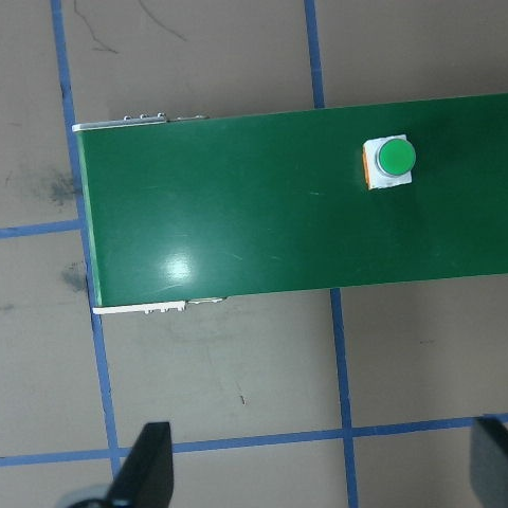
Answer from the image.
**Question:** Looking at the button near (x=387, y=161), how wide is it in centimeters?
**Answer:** 2.8 centimeters

